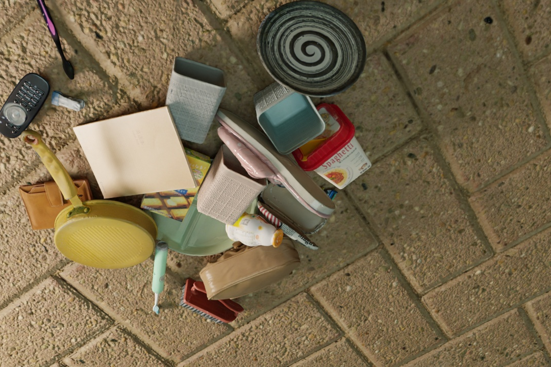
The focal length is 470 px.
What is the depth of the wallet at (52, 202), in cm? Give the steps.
Edges: (21, 197), (92, 197)
Physical size across the view ≈ 13.9 cm
Apparent size = 92 - 21 = 71 px
Depth = focal length · physical size / apparent size = 470 · 13.9 / 71 = 92.0 cm
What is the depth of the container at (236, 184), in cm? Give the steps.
Edges: (240, 163), (199, 212)
Physical size across the view ≈ 11.7 cm
Apparent size = √((240 - 199)² + (212 - 163)²) = 64 px
Depth = focal length · physical size / apparent size = 470 · 11.7 / 64 = 85.9 cm
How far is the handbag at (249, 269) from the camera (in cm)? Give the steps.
Edges: (203, 282), (295, 248)
Physical size across the view ≈ 20.5 cm
Apparent size = √((295 - 203)² + (282 - 248)²) = 98 px
Depth = focal length · physical size / apparent size = 470 · 20.5 / 98 = 98.3 cm
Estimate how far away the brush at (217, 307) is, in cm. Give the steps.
Edges: (185, 282), (242, 311)
Physical size across the view ≈ 14.4 cm
Apparent size = √((242 - 185)² + (311 - 282)²) = 64 px
Depth = focal length · physical size / apparent size = 470 · 14.4 / 64 = 105.8 cm
